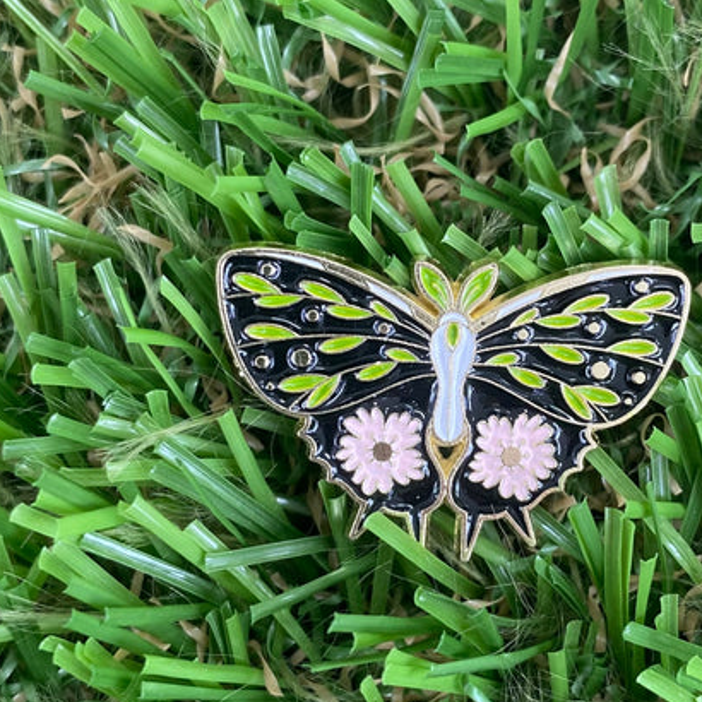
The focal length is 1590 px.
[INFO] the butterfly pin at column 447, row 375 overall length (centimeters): 3.6
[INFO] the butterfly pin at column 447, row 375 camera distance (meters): 0.138
